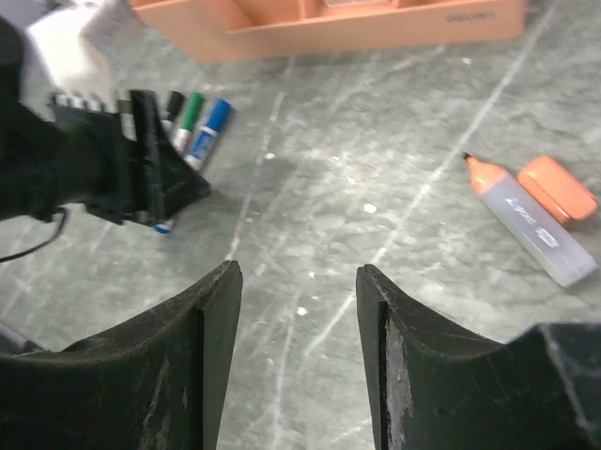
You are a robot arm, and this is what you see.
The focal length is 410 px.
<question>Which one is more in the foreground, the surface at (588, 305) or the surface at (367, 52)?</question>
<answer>the surface at (588, 305)</answer>
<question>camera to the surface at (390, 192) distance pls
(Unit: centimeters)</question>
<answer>30.2 cm</answer>
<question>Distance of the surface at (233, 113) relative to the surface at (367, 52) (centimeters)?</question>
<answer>14.2 cm</answer>
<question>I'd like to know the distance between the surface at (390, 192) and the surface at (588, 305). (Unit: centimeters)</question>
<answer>14.2 cm</answer>
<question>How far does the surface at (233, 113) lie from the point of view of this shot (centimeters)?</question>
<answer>40.4 cm</answer>
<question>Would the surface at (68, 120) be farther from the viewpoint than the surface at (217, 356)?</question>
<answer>yep</answer>
